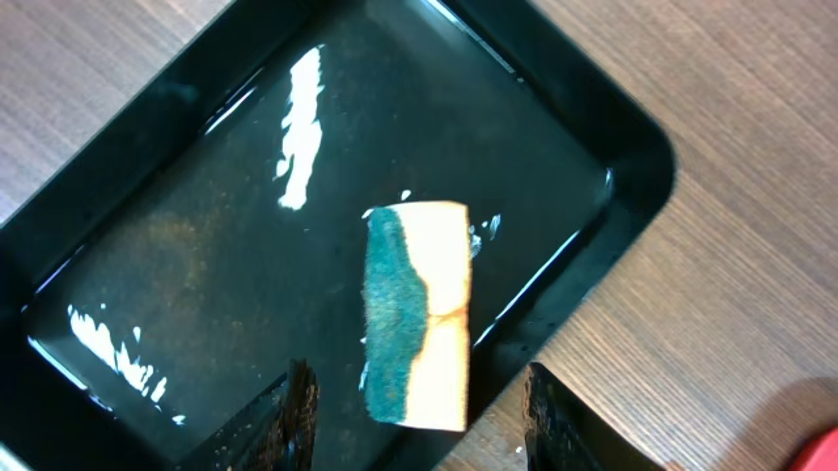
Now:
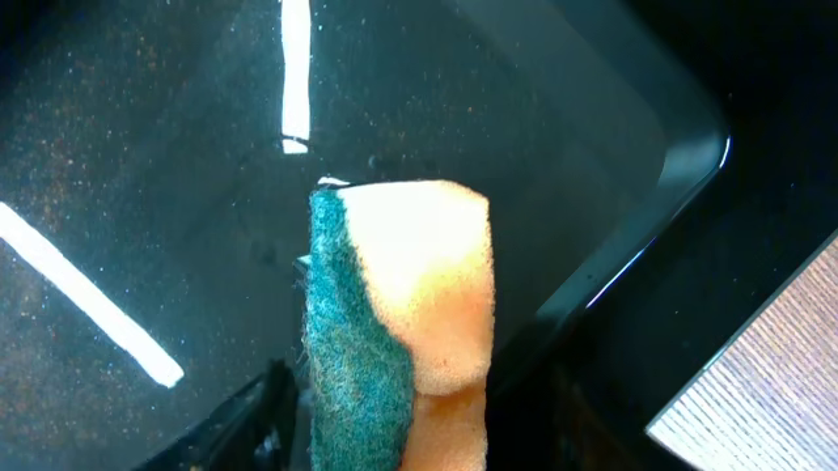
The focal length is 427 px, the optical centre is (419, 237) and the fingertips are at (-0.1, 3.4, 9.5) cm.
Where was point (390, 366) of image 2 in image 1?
[416, 296]
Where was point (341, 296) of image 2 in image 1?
[391, 257]
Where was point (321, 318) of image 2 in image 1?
[376, 274]
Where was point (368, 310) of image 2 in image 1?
[408, 261]
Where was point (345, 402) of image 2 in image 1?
[389, 322]
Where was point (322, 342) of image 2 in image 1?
[376, 289]
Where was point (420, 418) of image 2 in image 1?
[432, 327]
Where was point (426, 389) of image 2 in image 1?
[434, 310]
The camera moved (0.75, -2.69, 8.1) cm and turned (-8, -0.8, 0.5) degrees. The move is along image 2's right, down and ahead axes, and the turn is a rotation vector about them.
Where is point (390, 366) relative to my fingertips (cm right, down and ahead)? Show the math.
In image 1: (416, 296)
Lens distortion: small
Without the rotation = (416, 296) rotated by (8, 0.8, -0.5) degrees = (422, 236)
Disparity in y = 236 − 366 = -130 px
Pixels from centre = 236 − 237 = -1 px
Depth = (focal length × move down − pixels from centre × move ahead) / disparity = (427 × (-2.69) − (-1) × 8.1) / (-130) = (-1148.63 − (-8.1)) / (-130) = -1140.53 / (-130) = 8.8 cm
Right of the camera = (x − centre x) × depth / focal length = (390 − 419) × 8.8 / 427 = -0.6 cm
Down from the camera = (y − centre y) × depth / focal length = (366 − 237) × 8.8 / 427 = 2.7 cm
From the fingertips = (right, down, depth) − fingertips = (-0.6, 2.7, 8.8) − (-0.1, 3.4, 9.5) = (-0.5, -0.7, -0.7) cm
Would closing now pinch that exact spot? yes
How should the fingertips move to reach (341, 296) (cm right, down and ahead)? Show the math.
In image 1: (391, 257)
Lens distortion: small
Without the rotation = (391, 257) rotated by (8, 0.8, -0.5) degrees = (397, 197)
Disparity in y = 197 − 296 = -99 px
Pixels from centre = 197 − 237 = -40 px
Depth = (focal length × move down − pixels from centre × move ahead) / disparity = (427 × (-2.69) − (-40) × 8.1) / (-99) = (-1148.63 − (-324)) / (-99) = -824.63 / (-99) = 8.3 cm
Right of the camera = (x − centre x) × depth / focal length = (341 − 419) × 8.3 / 427 = -1.5 cm
Down from the camera = (y − centre y) × depth / focal length = (296 − 237) × 8.3 / 427 = 1.1 cm
From the fingertips = (right, down, depth) − fingertips = (-1.5, 1.1, 8.3) − (-0.1, 3.4, 9.5) = (-1.4, -2.3, -1.2) cm
Would closing now pinch that exact spot? no
